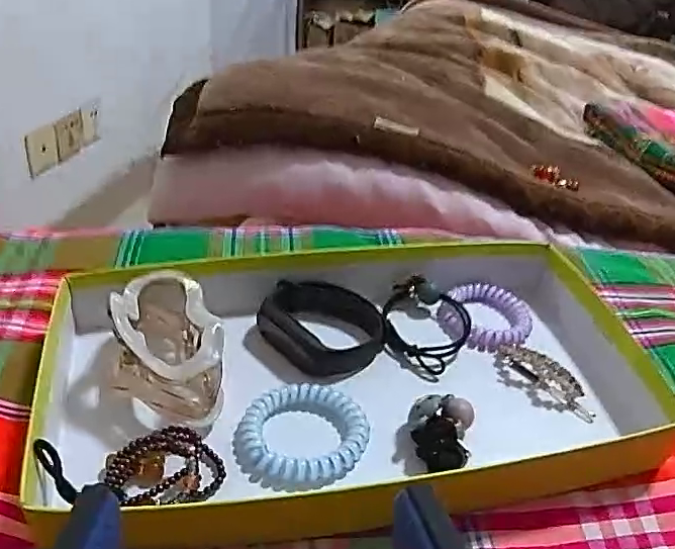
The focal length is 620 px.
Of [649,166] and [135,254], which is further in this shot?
[649,166]

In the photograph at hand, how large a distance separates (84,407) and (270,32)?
6.874ft

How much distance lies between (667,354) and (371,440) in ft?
0.65

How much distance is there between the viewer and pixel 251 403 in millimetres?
275

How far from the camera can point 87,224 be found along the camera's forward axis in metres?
1.35

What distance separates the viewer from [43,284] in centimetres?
34.0

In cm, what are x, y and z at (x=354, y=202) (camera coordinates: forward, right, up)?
(53.6, 1.5, 6.2)

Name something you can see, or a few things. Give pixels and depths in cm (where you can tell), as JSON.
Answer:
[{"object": "rhinestone clip", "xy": [547, 377], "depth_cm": 30.6}, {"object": "blue coil tie", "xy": [300, 435]}, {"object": "lilac coil tie", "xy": [489, 316]}, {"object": "small doll charm", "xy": [438, 432], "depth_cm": 25.3}, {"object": "brown bead bracelet", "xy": [161, 464]}, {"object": "shallow yellow-green tray", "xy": [345, 525], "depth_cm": 21.7}]

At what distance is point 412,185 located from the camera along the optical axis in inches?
21.01

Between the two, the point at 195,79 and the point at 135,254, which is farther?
the point at 195,79

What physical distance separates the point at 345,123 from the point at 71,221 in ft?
3.12

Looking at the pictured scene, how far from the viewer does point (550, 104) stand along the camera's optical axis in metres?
0.83

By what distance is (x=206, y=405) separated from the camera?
0.26 meters

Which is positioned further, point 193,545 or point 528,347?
point 528,347

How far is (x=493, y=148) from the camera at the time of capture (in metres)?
0.62

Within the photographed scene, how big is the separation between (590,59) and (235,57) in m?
1.20

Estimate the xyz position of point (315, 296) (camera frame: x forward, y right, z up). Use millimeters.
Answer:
(332, -12, -12)

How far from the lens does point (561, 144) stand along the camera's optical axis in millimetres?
693
